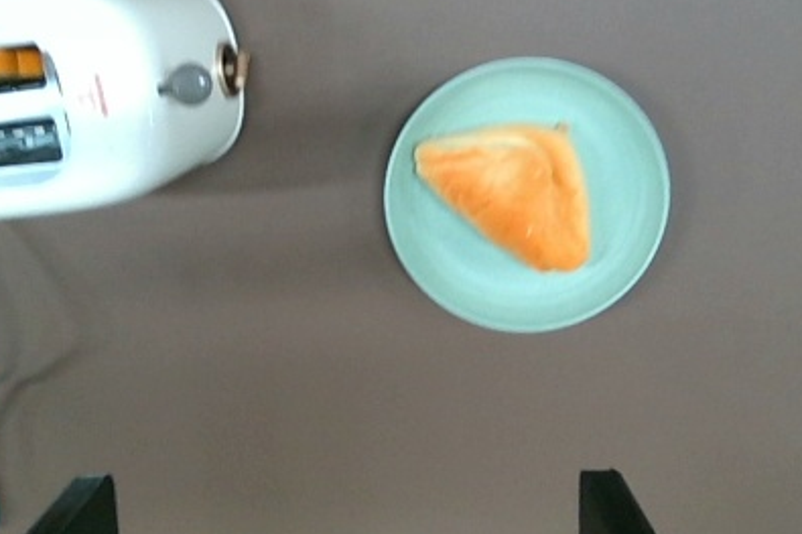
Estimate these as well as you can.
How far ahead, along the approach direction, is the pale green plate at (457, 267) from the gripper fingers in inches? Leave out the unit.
17.0
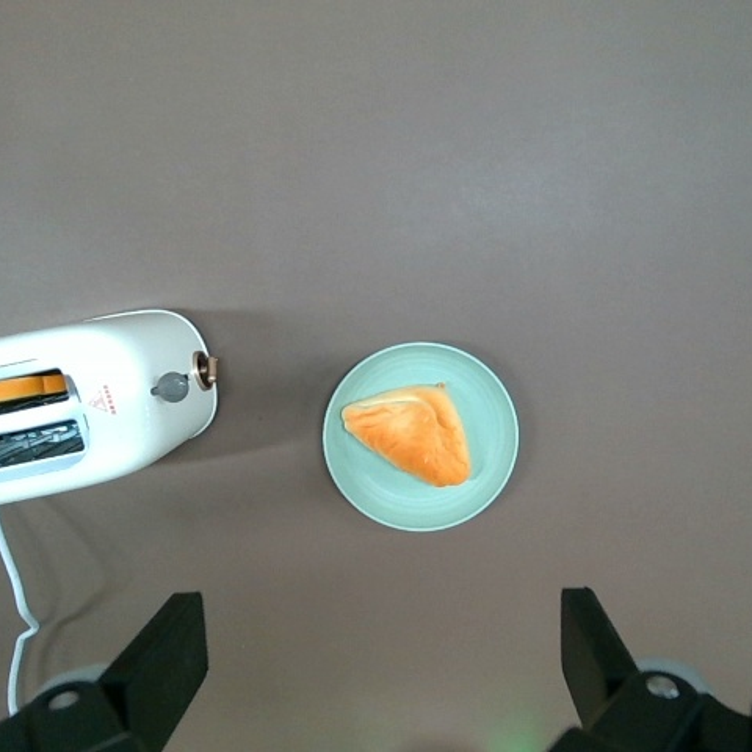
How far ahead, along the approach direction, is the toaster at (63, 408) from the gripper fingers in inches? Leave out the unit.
12.5
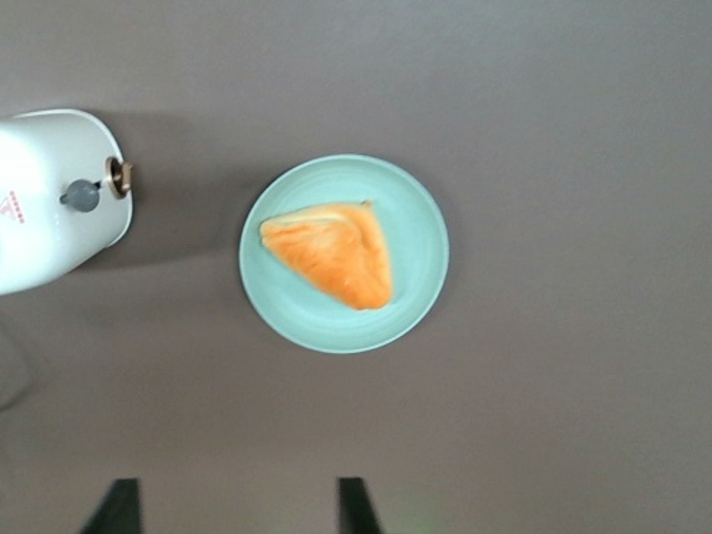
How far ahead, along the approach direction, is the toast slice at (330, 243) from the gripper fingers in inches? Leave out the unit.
14.5
